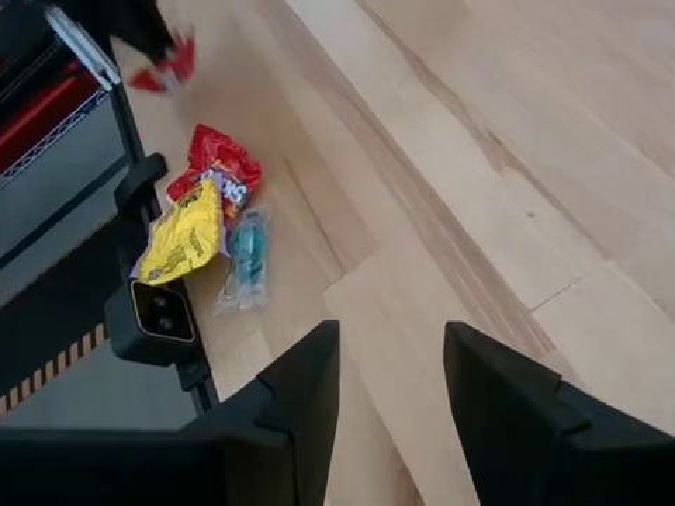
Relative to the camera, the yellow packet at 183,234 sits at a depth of 32.0cm.
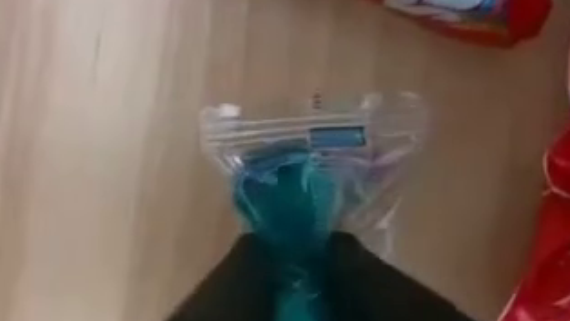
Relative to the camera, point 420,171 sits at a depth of 10.4cm.
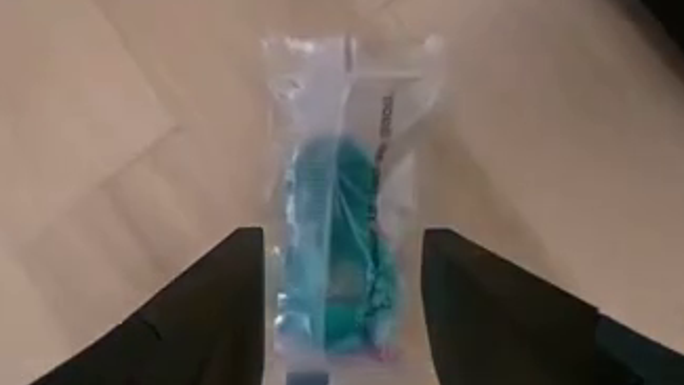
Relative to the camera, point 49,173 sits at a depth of 15.0cm.
